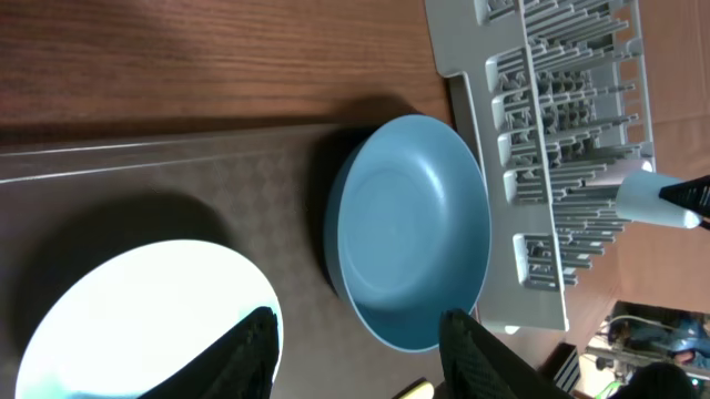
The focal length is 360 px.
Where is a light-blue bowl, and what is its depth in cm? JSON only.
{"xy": [407, 214], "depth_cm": 36.7}
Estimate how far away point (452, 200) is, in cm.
37.9
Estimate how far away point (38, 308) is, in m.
0.184
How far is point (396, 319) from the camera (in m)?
0.326
